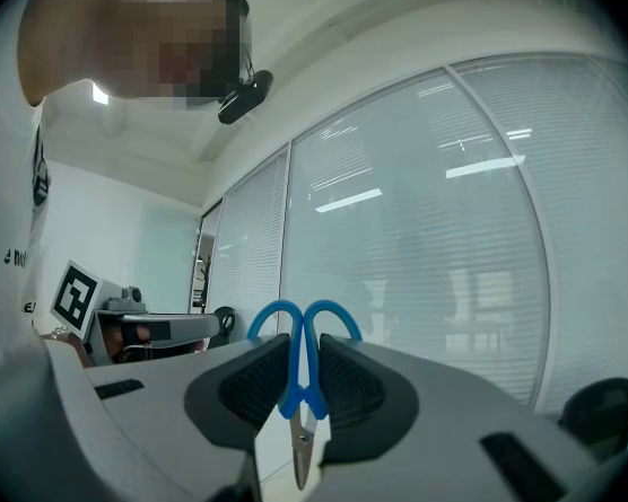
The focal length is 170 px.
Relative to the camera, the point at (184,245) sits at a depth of 2.0 meters.
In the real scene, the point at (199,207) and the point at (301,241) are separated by 2.2 meters, point to point.
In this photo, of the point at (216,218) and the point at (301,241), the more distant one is the point at (216,218).
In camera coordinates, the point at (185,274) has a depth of 2.0 meters.
